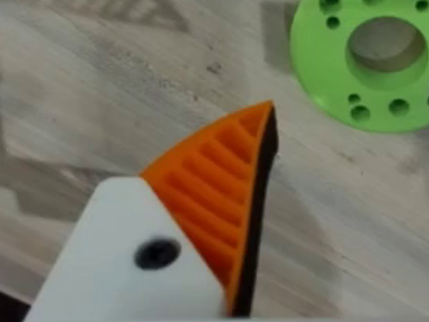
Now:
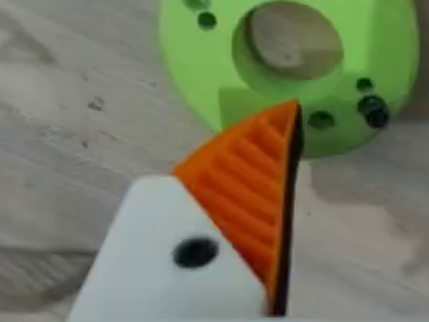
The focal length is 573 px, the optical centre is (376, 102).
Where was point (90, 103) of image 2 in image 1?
[208, 67]
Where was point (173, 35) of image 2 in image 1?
[303, 28]
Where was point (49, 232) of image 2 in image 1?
[144, 163]
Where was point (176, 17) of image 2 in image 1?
[309, 16]
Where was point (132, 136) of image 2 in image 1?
[235, 96]
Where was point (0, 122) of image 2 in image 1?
[129, 71]
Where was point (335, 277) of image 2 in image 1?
[369, 224]
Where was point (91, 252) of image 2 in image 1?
hidden
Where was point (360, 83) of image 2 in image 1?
out of view
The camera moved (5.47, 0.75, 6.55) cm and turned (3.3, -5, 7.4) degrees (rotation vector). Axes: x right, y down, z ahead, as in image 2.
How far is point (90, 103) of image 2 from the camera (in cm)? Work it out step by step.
Match in image 1: (208, 67)
Lens distortion: small
Corrected for the turn = (208, 67) rotated by (-3.3, 5, -7.4) degrees = (260, 119)
Disparity in x = 260 − 90 = 170 px
Pixels from centre = 260 − 376 = -116 px
Depth = (focal length × move right − pixels from centre × move ahead) / disparity = (573 × 5.47 − (-116) × 6.55) / 170 = (3134.31 − (-759.8)) / 170 = 3894.11 / 170 = 22.9 cm
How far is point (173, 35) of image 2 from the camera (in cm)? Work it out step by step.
Match in image 1: (303, 28)
Lens distortion: small
Corrected for the turn = (303, 28) rotated by (-3.3, 5, -7.4) degrees = (347, 68)
Disparity in x = 347 − 173 = 174 px
Pixels from centre = 347 − 376 = -29 px
Depth = (focal length × move right − pixels from centre × move ahead) / disparity = (573 × 5.47 − (-29) × 6.55) / 174 = (3134.31 − (-189.95)) / 174 = 3324.26 / 174 = 19.1 cm
